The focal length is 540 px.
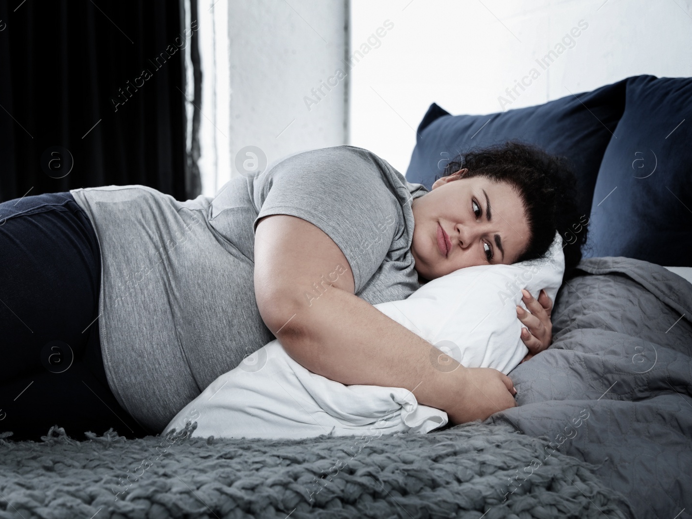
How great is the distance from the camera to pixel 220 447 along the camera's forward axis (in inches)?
27.7

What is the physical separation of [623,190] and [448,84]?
4.30 ft

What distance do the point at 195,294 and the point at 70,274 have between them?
19 cm

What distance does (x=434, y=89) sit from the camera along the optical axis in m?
2.43

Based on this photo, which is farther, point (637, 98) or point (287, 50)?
point (287, 50)

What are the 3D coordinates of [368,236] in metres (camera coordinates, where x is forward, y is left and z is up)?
(0.87, -0.04, 0.04)

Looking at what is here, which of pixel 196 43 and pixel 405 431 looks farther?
pixel 196 43

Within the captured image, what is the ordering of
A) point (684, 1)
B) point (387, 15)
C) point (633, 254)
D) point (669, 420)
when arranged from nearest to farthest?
point (669, 420) → point (633, 254) → point (684, 1) → point (387, 15)

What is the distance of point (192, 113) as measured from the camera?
9.36 feet

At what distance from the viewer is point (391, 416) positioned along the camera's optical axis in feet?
2.57

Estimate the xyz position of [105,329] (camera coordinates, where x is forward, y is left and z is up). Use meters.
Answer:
(0.84, 0.37, -0.11)

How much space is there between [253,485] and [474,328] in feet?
1.55

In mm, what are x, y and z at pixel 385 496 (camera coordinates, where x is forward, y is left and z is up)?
(552, -41, -241)

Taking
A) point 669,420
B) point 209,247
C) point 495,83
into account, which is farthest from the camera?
point 495,83

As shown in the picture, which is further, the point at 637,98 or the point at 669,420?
the point at 637,98

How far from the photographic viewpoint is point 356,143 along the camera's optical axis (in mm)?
3047

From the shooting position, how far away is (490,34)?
2077 millimetres

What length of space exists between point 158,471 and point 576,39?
68.5 inches

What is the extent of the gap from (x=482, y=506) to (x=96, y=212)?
0.77 metres

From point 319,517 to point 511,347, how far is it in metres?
0.52

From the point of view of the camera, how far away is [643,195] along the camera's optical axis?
1138 mm

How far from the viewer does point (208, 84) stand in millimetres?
2841

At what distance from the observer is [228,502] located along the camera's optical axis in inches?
20.1
